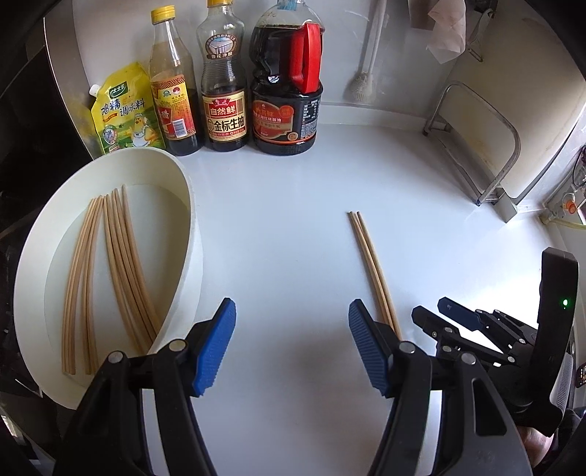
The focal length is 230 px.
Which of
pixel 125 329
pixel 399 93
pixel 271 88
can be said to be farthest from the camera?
pixel 399 93

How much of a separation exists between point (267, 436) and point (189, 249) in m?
0.173

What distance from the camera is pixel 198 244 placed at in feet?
0.545

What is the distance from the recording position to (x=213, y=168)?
0.972 ft

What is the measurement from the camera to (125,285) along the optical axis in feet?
0.579

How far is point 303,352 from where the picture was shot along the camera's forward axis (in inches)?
7.41

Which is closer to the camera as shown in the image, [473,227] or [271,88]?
[271,88]

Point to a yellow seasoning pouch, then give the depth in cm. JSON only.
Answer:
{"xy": [126, 109], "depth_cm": 24.0}

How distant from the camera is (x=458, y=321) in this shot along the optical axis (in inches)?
6.66

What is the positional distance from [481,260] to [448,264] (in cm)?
8.2

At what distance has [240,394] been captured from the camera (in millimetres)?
164

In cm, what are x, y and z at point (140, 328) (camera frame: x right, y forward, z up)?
(-13.9, 16.1, -7.6)

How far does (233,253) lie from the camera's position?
0.232m

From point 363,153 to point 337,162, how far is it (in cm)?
6.1

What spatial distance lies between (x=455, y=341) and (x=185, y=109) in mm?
388

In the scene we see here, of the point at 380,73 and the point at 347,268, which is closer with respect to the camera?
the point at 347,268

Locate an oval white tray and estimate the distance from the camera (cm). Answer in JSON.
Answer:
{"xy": [109, 175], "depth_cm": 21.8}

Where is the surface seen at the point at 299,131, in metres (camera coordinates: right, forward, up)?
(0.009, 0.281, 0.157)

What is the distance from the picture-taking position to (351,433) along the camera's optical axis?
0.148m
